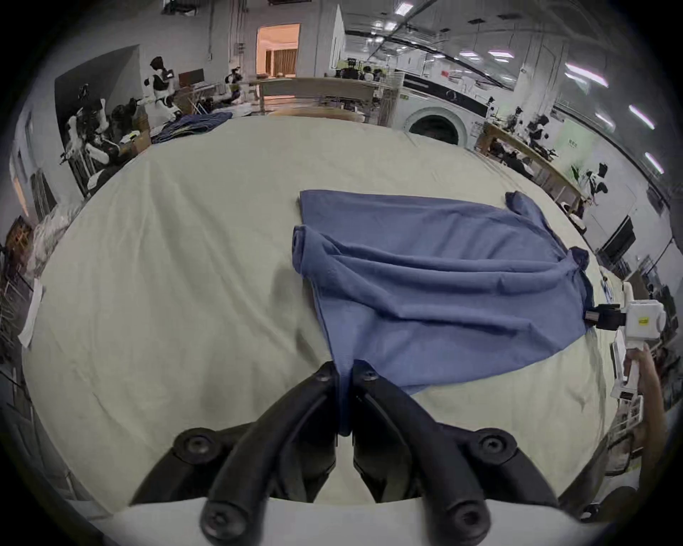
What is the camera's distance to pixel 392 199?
0.932ft

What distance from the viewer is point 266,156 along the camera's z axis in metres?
0.350

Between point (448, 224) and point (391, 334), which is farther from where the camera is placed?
point (448, 224)

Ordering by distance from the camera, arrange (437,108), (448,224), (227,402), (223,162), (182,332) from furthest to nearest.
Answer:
(437,108)
(223,162)
(448,224)
(182,332)
(227,402)

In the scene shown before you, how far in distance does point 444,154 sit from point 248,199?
61.3cm

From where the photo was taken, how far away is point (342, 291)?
0.173 m

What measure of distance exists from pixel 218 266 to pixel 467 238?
31.3 cm

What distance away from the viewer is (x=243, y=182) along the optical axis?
28.3cm

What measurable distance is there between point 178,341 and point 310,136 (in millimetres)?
533

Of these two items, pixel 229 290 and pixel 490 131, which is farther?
pixel 490 131

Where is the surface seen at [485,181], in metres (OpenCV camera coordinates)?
(0.425, -0.274, 0.461)

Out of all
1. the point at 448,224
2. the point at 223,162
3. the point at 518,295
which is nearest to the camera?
the point at 518,295

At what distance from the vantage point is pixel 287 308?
0.175m

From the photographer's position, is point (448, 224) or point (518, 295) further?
point (448, 224)

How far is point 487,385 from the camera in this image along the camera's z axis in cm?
14.5

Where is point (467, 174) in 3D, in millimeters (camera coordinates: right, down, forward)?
(355, -281, 457)

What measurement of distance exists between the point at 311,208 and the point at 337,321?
0.520ft

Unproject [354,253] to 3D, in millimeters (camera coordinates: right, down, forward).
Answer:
(13, -20, 199)

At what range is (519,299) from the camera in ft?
0.637

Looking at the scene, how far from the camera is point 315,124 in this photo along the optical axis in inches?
21.54

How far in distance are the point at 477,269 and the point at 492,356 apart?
10.2 centimetres

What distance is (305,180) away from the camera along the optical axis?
0.303 metres

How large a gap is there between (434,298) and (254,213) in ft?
0.779
